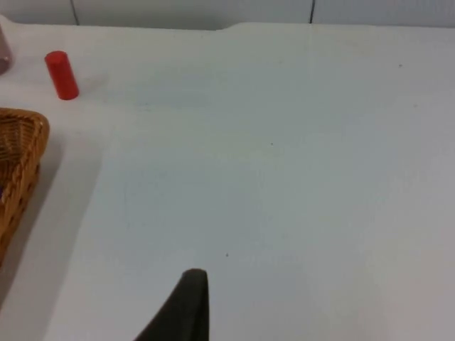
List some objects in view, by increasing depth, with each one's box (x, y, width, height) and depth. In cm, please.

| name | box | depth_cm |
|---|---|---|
| brown wicker basket | [0, 108, 49, 157] | 49.8 |
| red cylinder | [45, 51, 34, 49] | 56.7 |

